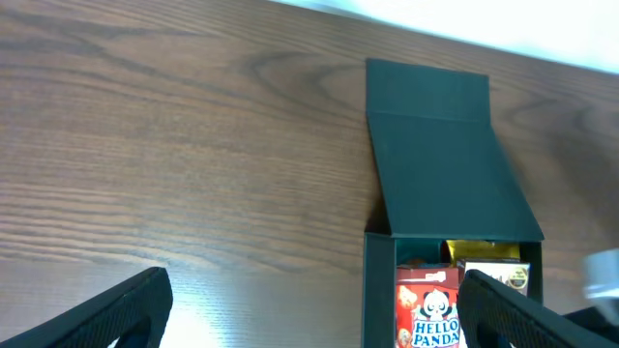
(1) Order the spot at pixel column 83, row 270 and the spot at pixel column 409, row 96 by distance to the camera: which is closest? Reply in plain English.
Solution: The spot at pixel column 83, row 270, by the look of it.
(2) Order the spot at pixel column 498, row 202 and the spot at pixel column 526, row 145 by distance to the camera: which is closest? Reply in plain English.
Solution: The spot at pixel column 498, row 202, by the look of it.
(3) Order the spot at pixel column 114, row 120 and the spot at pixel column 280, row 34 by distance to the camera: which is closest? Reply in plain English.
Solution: The spot at pixel column 114, row 120, by the look of it.
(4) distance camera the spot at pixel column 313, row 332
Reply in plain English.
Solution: The depth is 38.7 cm.
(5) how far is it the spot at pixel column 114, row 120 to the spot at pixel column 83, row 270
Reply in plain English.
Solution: 17.2 cm or so.
